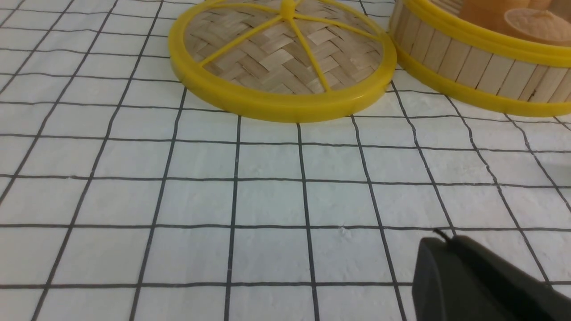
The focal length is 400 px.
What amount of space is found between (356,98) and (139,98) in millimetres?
181

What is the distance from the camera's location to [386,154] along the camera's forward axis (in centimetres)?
31.4

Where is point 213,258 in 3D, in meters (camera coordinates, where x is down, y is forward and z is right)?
(0.055, 0.235, -0.043)

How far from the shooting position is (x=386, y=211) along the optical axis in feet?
0.893

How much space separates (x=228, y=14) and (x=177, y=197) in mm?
211

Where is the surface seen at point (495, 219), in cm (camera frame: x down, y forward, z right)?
(3.7, 27.7, 14.2)

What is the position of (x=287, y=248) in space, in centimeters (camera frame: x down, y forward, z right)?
(5.0, 24.5, 0.0)

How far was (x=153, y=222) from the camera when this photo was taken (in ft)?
0.820

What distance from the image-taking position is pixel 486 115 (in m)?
0.361

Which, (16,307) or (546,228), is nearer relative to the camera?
(16,307)

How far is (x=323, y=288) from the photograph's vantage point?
0.749 ft

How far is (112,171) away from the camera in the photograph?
276 mm

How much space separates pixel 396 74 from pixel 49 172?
309 millimetres

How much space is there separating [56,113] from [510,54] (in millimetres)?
366

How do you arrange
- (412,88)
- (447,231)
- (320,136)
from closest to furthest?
(447,231) → (320,136) → (412,88)

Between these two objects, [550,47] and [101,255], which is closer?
[101,255]

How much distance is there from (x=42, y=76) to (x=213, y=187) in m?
0.196

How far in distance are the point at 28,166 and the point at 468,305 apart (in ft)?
0.938

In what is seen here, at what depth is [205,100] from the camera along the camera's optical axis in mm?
339

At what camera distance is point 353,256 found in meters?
0.245

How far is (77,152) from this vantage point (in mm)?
286

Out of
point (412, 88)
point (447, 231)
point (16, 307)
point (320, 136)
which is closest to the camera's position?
point (16, 307)

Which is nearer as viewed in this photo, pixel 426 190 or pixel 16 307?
pixel 16 307
